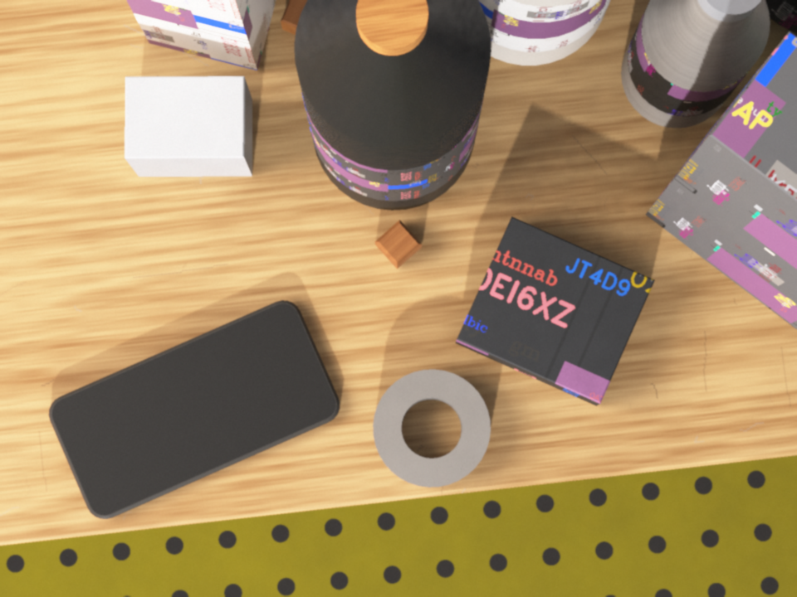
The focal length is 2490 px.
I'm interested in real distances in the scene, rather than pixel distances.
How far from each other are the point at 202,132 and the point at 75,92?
0.351 feet

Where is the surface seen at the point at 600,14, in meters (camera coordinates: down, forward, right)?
(-0.147, 1.289, 0.105)

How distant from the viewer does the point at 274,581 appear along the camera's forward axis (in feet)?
7.087

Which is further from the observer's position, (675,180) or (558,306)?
(558,306)

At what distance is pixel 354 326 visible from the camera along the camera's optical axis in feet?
4.372

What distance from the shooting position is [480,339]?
4.275 ft

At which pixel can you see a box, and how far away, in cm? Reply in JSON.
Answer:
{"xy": [554, 311], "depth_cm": 130.4}

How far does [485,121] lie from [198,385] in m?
0.210

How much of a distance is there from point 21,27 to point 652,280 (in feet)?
1.202

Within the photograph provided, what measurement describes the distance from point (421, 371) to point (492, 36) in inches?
7.08

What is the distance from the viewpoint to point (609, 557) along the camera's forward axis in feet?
7.092

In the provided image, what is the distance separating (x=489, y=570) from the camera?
85.07 inches

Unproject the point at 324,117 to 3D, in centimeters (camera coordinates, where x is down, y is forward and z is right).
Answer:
(-8.1, 110.7, -3.3)

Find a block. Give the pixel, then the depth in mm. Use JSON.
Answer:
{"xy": [398, 244], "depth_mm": 1319}

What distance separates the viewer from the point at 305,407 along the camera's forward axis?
51.99 inches

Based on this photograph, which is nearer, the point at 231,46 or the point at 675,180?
the point at 675,180

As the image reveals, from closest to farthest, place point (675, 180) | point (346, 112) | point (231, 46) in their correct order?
point (346, 112)
point (675, 180)
point (231, 46)

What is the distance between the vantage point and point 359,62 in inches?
41.91

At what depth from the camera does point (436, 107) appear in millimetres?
1091
